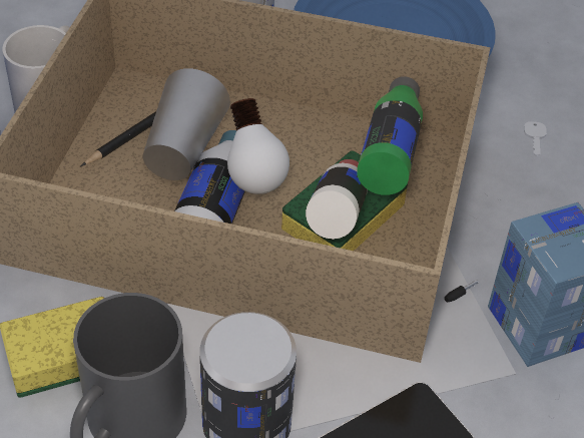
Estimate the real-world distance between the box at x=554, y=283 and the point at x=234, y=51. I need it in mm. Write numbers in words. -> four hundred forty-four millimetres
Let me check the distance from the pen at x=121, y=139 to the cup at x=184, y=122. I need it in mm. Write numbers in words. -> one hundred eleven millimetres
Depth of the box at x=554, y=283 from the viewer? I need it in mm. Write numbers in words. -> eight hundred ninety millimetres
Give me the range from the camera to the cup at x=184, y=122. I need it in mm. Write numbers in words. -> one thousand forty-five millimetres
